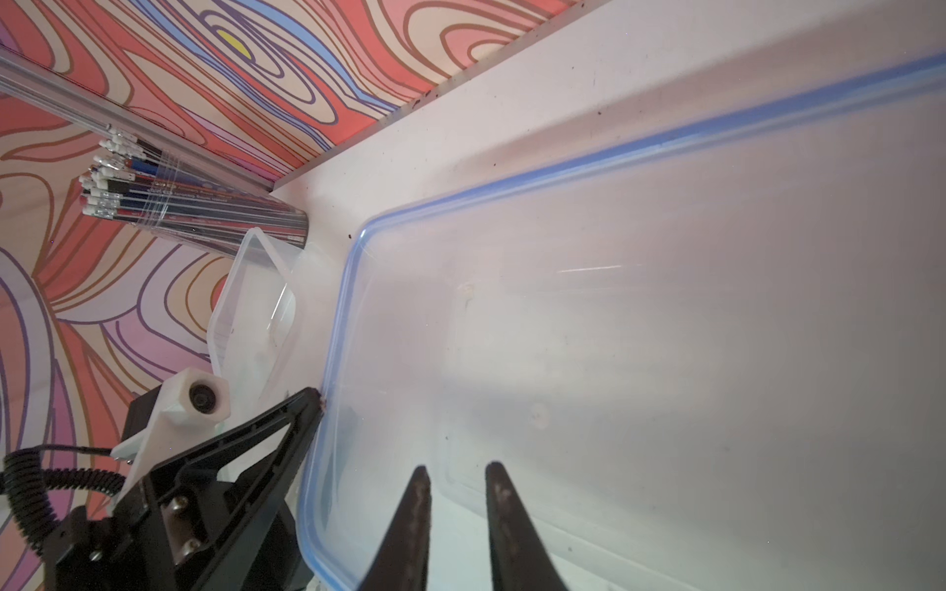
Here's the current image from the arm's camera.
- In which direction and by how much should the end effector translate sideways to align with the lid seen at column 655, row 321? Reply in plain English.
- Around 92 mm to the right.
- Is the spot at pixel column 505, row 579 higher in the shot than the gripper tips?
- No.
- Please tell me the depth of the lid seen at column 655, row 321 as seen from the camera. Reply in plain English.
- Depth: 156 mm.
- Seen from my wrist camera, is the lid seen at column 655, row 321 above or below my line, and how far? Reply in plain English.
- The lid seen at column 655, row 321 is 8 mm up.
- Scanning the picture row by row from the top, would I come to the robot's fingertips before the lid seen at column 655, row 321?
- No.
